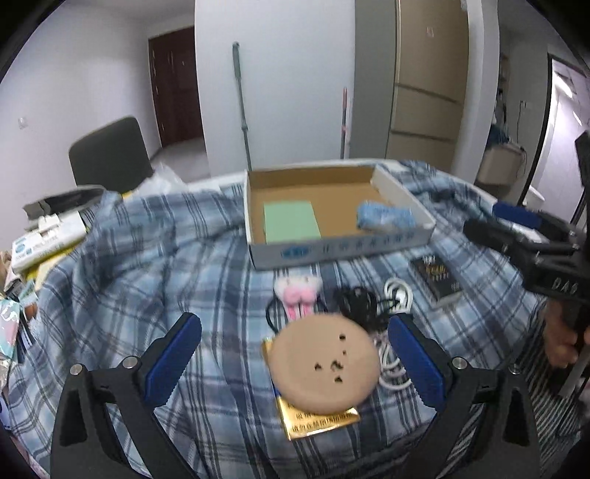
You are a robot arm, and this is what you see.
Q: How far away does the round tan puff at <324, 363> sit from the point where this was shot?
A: Its depth is about 0.144 m.
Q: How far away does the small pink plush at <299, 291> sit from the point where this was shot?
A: Its depth is about 0.204 m.
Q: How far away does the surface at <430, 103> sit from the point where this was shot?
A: Its depth is about 0.834 m.
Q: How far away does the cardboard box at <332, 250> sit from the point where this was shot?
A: Its depth is about 0.250 m.
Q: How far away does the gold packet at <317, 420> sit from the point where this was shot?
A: Its depth is about 0.122 m.
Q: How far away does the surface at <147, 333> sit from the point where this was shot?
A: Its depth is about 0.169 m.
